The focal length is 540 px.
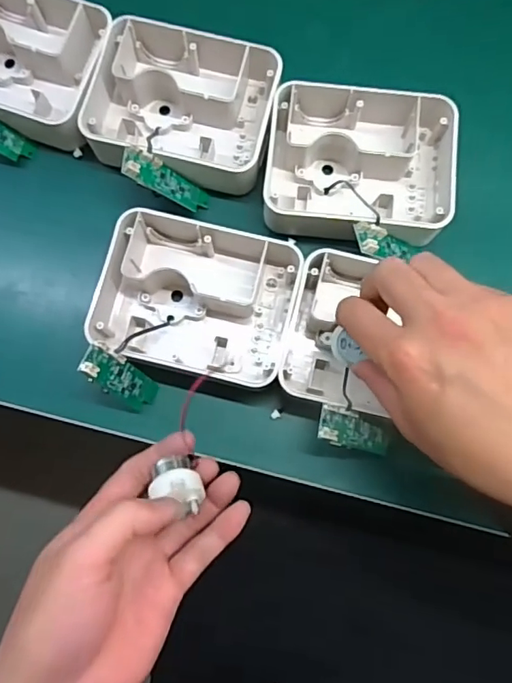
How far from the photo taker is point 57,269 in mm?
404

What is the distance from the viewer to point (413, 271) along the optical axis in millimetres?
277

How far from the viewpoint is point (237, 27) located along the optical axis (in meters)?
0.424

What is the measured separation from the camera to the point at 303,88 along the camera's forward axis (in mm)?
384

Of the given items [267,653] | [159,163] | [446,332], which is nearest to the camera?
[446,332]

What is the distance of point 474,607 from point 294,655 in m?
0.154

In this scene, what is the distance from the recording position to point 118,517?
27.0cm

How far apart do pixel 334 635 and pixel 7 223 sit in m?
0.430

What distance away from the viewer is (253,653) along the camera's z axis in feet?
1.460

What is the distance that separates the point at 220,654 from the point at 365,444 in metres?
0.232

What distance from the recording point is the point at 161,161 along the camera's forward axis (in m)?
0.373

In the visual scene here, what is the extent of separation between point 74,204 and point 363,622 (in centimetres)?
41.5

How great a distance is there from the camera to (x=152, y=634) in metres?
0.287

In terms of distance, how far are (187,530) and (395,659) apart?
0.245 meters

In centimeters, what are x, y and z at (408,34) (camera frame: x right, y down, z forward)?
(12.2, -24.5, 42.9)

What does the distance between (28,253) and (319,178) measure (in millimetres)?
226

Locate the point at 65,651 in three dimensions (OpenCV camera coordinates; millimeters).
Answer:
(-90, 146, 253)

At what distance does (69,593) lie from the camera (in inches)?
9.96

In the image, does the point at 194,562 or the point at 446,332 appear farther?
the point at 194,562

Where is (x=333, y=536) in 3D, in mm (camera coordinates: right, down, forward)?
(71, 176, 486)

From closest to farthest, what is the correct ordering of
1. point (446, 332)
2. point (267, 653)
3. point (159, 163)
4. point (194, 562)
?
point (446, 332) < point (194, 562) < point (159, 163) < point (267, 653)

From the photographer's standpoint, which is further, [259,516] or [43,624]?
[259,516]

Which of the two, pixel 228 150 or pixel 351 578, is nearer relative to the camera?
pixel 228 150
